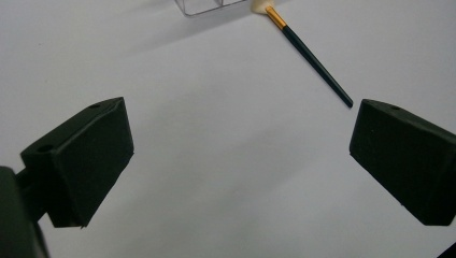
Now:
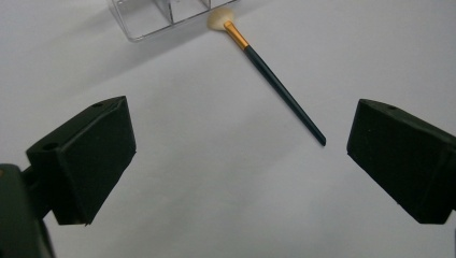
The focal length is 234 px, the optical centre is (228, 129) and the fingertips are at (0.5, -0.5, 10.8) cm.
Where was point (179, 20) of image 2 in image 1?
[227, 3]
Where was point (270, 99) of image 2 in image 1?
[305, 72]
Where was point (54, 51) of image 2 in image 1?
[123, 20]
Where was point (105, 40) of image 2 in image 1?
[165, 15]
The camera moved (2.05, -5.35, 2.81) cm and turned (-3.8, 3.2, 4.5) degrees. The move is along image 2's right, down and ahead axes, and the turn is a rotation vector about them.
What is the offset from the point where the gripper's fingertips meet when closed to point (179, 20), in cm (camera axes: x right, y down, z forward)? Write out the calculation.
In image 1: (227, 3)
Lens distortion: small
Without the rotation = (227, 3) rotated by (3.8, -3.2, -4.5) degrees = (203, -17)
Parallax in y = -17 − 20 = -37 px
Pixels from centre = -17 − 129 = -146 px
Depth = (focal length × move down − pixels from centre × move ahead) / parallax = (234 × (-5.35) − (-146) × 2.81) / (-37) = (-1251.9 − (-410.26)) / (-37) = -841.64 / (-37) = 22.7 cm
Right of the camera = (x − centre x) × depth / focal length = (179 − 228) × 22.7 / 234 = -4.8 cm
Down from the camera = (y − centre y) × depth / focal length = (20 − 129) × 22.7 / 234 = -10.6 cm
From the fingertips = (right, down, depth) − fingertips = (-4.8, -10.6, 22.7) − (0.5, -0.5, 10.8) = (-5.3, -10.1, 11.9) cm
Between the fingers? no
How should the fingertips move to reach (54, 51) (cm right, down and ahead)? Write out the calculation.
In image 1: (123, 20)
Lens distortion: small
Without the rotation = (123, 20) rotated by (3.8, -3.2, -4.5) degrees = (94, 7)
Parallax in y = 7 − 51 = -44 px
Pixels from centre = 7 − 129 = -122 px
Depth = (focal length × move down − pixels from centre × move ahead) / parallax = (234 × (-5.35) − (-122) × 2.81) / (-44) = (-1251.9 − (-342.82)) / (-44) = -909.08 / (-44) = 20.7 cm
Right of the camera ≈ -15.6 cm
Down from the camera ≈ -7.0 cm
From the fingertips = (right, down, depth) − fingertips = (-15.6, -7.0, 20.7) − (0.5, -0.5, 10.8) = (-16.1, -6.5, 9.9) cm
Between the fingers? no
